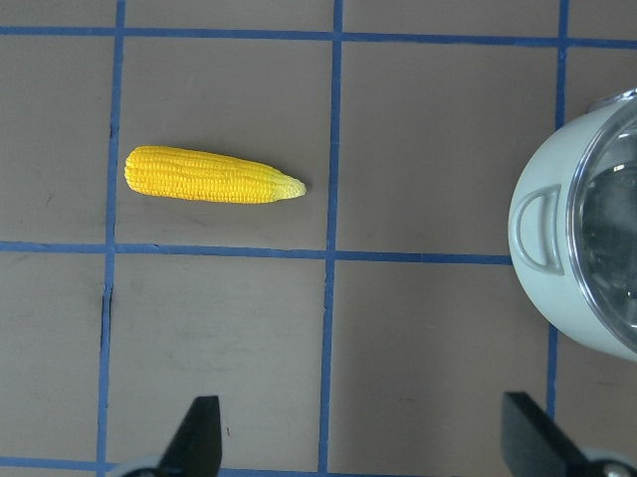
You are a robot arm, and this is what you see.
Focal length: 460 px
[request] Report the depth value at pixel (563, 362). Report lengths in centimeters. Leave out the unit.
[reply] 48.8
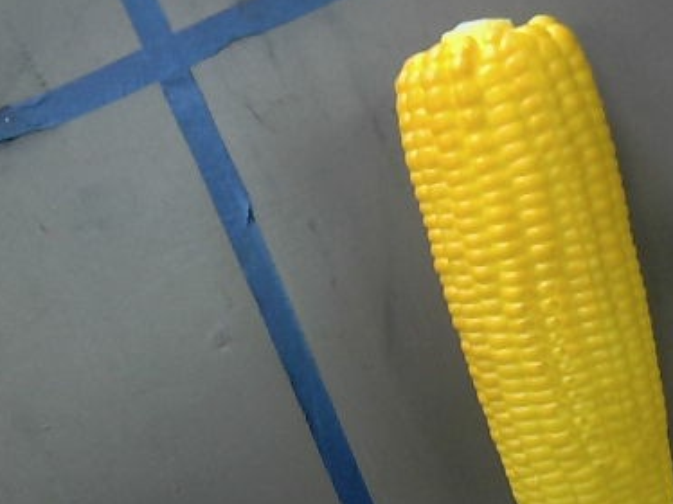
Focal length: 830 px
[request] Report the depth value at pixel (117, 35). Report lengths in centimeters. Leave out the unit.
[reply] 25.5
